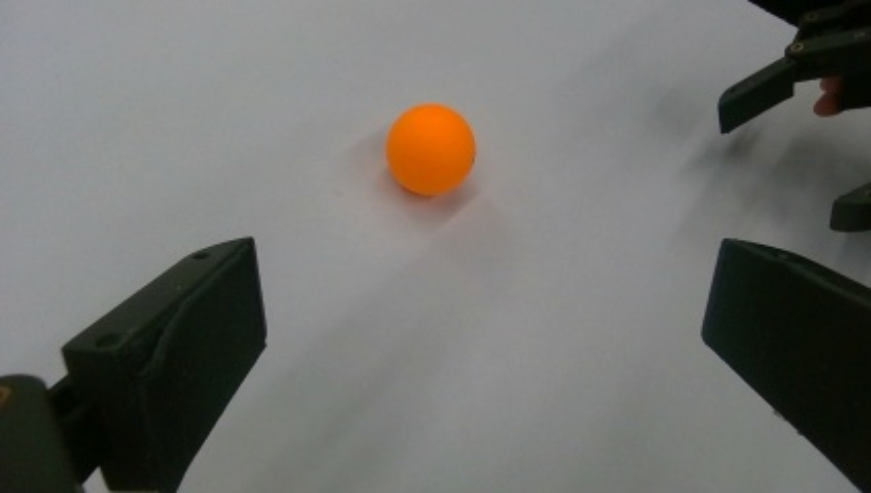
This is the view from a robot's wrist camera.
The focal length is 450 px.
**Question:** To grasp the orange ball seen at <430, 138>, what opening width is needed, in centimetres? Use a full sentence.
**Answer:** The width of the orange ball seen at <430, 138> is 3.8 cm.

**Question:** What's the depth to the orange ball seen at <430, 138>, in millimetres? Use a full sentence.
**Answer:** Relative to the camera, the orange ball seen at <430, 138> sits at a depth of 186 mm.

